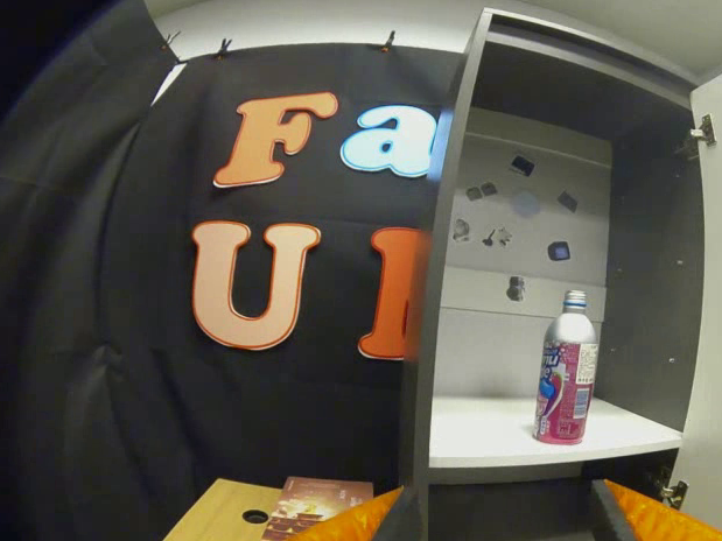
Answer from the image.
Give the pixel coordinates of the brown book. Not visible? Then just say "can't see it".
(315, 506)

